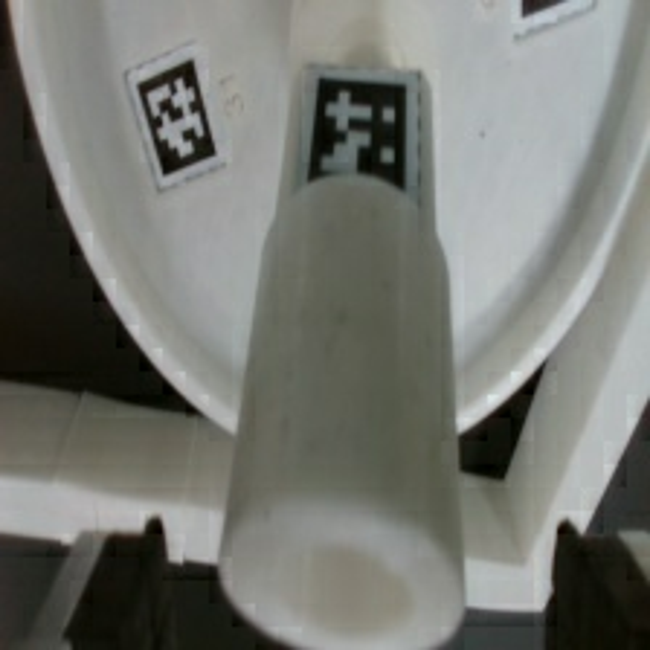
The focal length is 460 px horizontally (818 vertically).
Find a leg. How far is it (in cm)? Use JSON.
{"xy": [349, 378], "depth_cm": 7.0}
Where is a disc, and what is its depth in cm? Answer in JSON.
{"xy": [175, 204], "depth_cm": 16.1}
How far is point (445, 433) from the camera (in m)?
0.075
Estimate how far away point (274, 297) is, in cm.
8.2
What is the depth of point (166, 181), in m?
0.158
